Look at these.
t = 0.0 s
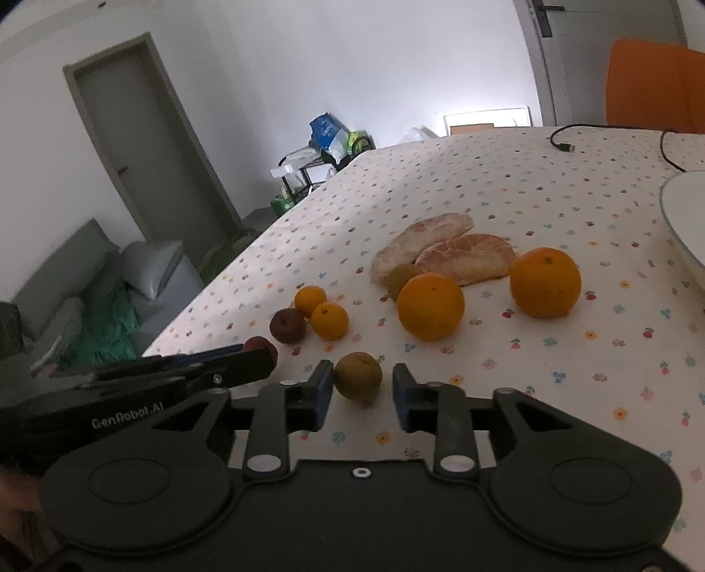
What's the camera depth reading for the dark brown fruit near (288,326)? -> 22.2 cm
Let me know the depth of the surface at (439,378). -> 16.8 cm
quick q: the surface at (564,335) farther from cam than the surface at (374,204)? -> no
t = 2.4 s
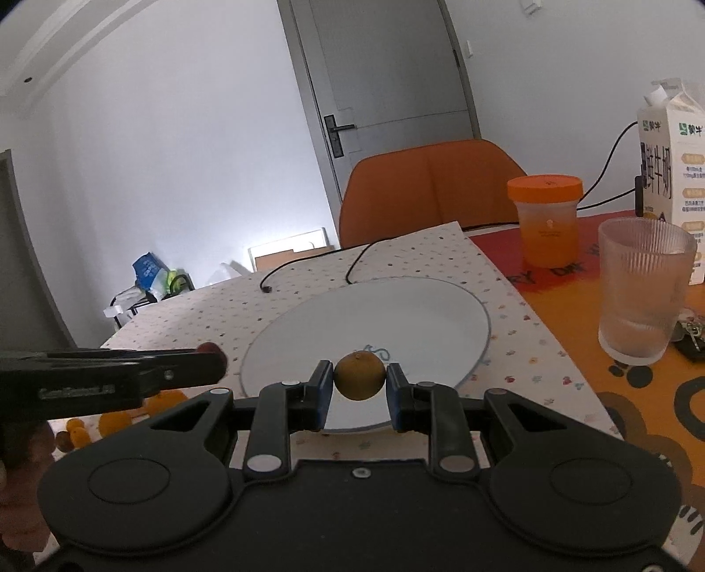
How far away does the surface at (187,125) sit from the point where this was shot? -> 154.4 cm
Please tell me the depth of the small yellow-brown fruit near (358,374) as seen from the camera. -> 12.7 cm
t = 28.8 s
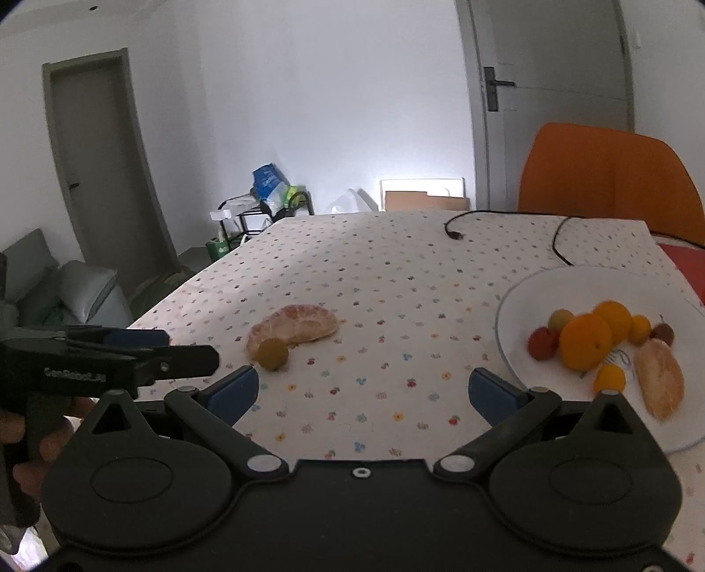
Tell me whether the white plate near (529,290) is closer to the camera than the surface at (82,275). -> yes
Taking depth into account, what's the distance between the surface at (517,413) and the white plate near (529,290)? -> 20.9 cm
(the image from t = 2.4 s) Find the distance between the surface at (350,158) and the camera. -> 163.3 cm
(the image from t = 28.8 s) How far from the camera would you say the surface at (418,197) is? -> 168.7 cm
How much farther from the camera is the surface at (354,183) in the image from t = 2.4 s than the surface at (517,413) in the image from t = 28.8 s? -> 66.8 cm
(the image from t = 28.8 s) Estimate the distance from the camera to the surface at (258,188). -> 180.4 cm
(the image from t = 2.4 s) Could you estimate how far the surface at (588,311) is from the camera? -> 27.2 cm
